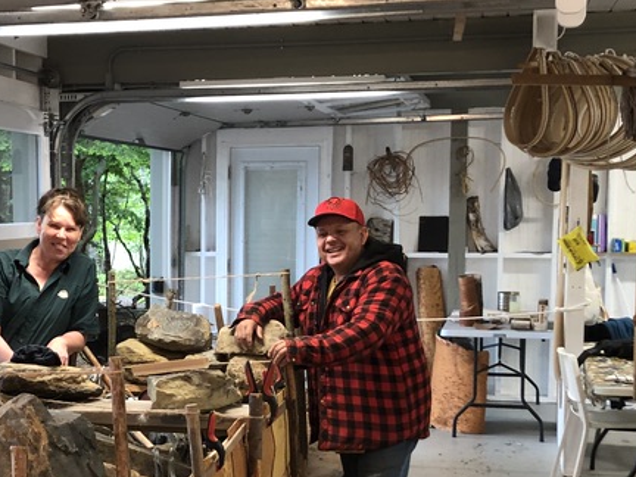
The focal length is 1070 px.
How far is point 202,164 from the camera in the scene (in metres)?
12.3

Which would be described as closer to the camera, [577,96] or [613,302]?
[577,96]

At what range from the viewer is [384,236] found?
11274 millimetres

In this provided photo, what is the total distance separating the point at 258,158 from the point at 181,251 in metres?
1.40

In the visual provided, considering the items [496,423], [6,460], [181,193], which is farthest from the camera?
[181,193]

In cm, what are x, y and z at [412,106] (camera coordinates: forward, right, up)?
(1113, 92, 130)

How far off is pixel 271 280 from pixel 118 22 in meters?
8.26

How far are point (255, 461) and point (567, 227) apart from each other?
239 inches

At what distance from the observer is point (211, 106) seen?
10.3 m

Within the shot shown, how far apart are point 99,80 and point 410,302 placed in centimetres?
400

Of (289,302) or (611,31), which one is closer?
(289,302)

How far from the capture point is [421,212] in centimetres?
1142

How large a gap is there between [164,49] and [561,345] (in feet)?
11.8

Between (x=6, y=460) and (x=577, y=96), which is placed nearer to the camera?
(x=6, y=460)

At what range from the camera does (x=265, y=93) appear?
7.84 meters

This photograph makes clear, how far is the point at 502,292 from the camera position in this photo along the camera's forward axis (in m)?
10.1

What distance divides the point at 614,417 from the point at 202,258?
21.5ft

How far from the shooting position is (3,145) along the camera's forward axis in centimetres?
715

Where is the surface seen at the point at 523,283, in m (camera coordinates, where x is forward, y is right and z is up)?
(10.67, 1.93, -0.45)

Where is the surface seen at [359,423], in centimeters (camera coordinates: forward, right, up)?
(453, 17, -78)

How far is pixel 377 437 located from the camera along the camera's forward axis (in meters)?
4.53

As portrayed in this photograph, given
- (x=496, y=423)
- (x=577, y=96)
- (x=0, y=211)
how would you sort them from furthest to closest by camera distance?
(x=496, y=423)
(x=0, y=211)
(x=577, y=96)

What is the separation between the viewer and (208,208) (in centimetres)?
1231
